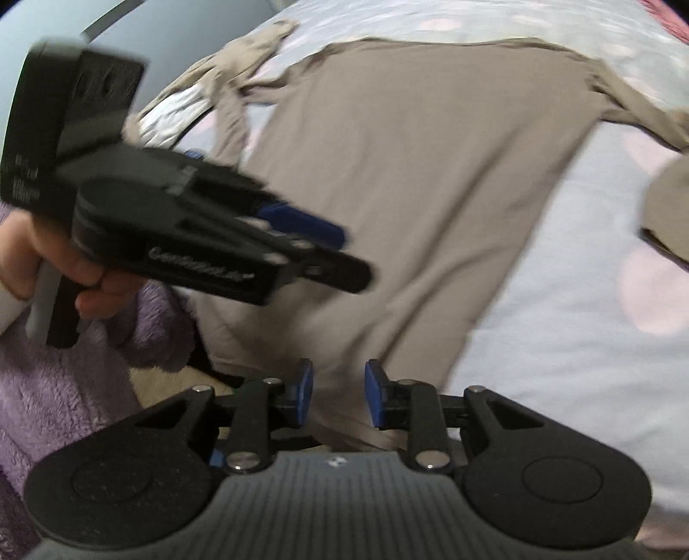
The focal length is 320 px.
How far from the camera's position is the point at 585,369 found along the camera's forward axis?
150 millimetres

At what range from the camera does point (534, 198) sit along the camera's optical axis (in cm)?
20.7

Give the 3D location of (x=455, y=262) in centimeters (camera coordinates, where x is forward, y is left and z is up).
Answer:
(21.2, -7.9, 1.9)

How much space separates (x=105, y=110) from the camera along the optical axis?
112 mm

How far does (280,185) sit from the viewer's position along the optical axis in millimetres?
321

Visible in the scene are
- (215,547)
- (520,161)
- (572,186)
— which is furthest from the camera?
(520,161)

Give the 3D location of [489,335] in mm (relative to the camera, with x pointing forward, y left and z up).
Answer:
(185, -93, -28)

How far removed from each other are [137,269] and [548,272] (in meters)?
0.23

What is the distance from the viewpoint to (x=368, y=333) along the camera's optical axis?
218 millimetres

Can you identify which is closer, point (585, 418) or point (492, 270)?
point (585, 418)

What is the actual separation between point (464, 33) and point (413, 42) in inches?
3.66

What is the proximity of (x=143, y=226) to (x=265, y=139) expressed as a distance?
33.3 centimetres

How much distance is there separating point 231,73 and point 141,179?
53.5cm

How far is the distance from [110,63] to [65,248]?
0.306ft

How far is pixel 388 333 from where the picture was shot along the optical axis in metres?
0.21

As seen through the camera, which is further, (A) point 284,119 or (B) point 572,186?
(A) point 284,119

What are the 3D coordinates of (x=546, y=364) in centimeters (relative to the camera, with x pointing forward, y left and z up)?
(16.3, -12.5, -4.5)

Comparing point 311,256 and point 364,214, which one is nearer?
point 311,256

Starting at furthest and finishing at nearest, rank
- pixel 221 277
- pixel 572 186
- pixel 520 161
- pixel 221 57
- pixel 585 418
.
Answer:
1. pixel 221 57
2. pixel 520 161
3. pixel 572 186
4. pixel 585 418
5. pixel 221 277

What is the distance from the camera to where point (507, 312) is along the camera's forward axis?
0.19 m

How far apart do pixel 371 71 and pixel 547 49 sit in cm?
25.8

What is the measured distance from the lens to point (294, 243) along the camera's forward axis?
14.6 centimetres

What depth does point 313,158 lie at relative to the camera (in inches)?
12.63
